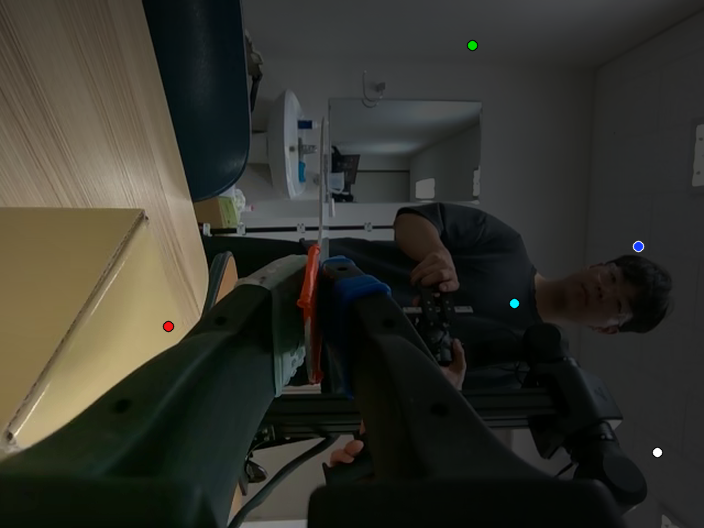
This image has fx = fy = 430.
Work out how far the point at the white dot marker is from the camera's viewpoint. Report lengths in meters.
From the viewpoint of this photo, the point at the white dot marker is 2.19 metres away.

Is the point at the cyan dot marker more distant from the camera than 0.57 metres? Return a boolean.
True

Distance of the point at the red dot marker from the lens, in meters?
From where the picture was taken, the point at the red dot marker is about 0.19 metres away.

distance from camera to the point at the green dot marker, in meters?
In camera coordinates, the point at the green dot marker has a depth of 2.36 metres.

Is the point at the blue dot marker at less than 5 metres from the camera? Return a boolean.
True

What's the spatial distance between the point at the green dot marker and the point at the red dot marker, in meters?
Measured point to point, the point at the green dot marker and the point at the red dot marker are 2.58 metres apart.

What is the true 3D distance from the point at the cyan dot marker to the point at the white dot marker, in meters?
The point at the white dot marker lies at a distance from the point at the cyan dot marker of about 1.85 metres.

